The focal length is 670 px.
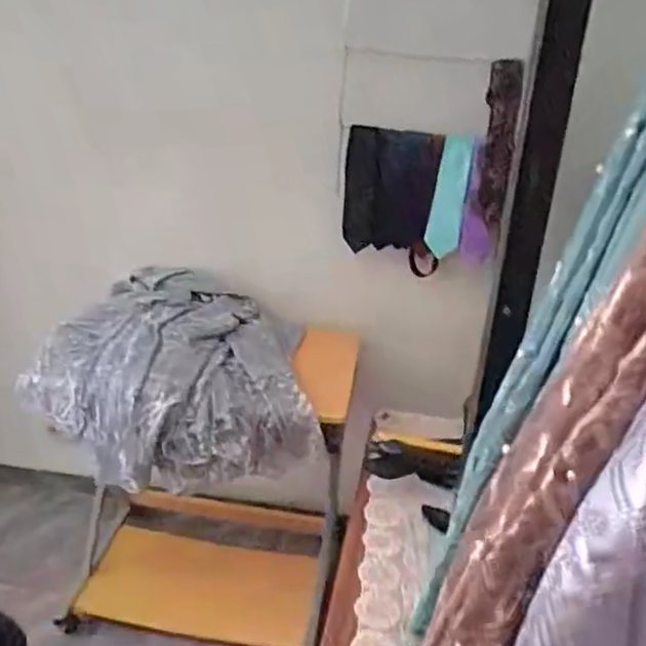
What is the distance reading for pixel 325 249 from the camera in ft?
5.350

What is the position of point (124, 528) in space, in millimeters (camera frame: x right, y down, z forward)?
(-554, 574, 1879)

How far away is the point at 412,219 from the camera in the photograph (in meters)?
1.549

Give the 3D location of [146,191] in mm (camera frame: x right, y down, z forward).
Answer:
(-418, -311, 1590)

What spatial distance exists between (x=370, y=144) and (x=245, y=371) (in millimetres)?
575

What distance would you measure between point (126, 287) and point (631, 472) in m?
1.590

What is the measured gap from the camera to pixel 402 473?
130.1cm

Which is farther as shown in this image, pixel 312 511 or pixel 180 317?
pixel 312 511

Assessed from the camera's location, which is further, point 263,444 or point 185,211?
point 185,211

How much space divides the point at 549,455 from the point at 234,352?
46.94 inches

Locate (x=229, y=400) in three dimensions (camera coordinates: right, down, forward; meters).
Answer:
(-0.193, 0.159, 1.386)

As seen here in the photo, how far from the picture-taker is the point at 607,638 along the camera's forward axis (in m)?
0.326

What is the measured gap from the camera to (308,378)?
1541 mm

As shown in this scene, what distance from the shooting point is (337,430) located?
4.566 feet

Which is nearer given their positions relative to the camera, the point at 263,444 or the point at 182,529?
the point at 263,444

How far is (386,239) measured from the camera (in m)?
1.585

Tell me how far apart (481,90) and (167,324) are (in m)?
0.865

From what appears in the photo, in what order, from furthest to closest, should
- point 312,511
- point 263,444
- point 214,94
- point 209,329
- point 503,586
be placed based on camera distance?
point 312,511 > point 209,329 > point 263,444 > point 214,94 > point 503,586

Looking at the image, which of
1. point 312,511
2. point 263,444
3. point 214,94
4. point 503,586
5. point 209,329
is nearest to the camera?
point 503,586

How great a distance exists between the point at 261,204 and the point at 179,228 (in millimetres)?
240

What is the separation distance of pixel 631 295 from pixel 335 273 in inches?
54.02

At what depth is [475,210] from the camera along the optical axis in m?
1.484

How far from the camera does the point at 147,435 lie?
1359 millimetres
